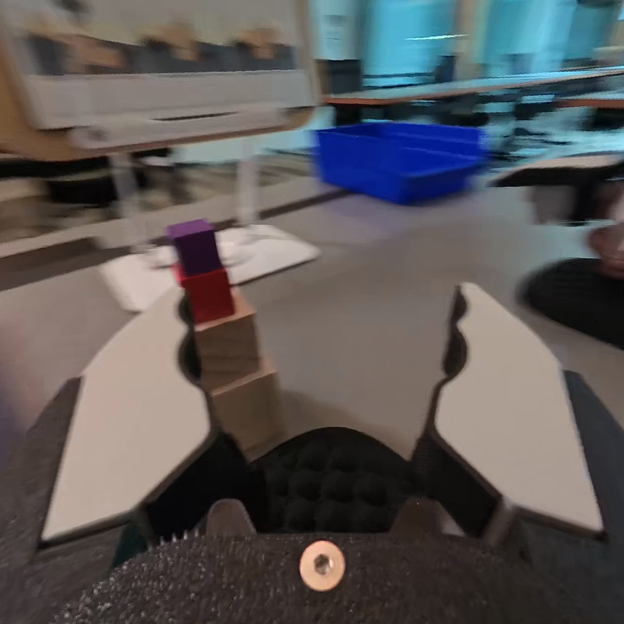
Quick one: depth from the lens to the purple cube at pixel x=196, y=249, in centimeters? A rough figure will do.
The camera is 18cm from the purple cube at pixel x=196, y=249.
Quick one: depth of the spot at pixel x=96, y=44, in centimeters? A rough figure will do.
The camera is 32cm from the spot at pixel x=96, y=44.
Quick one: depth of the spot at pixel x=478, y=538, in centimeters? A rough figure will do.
The camera is 7cm from the spot at pixel x=478, y=538.
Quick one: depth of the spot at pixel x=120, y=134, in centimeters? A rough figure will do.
The camera is 33cm from the spot at pixel x=120, y=134.
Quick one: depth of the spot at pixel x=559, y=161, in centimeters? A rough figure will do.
The camera is 31cm from the spot at pixel x=559, y=161.
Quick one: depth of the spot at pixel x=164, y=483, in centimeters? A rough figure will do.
The camera is 7cm from the spot at pixel x=164, y=483.
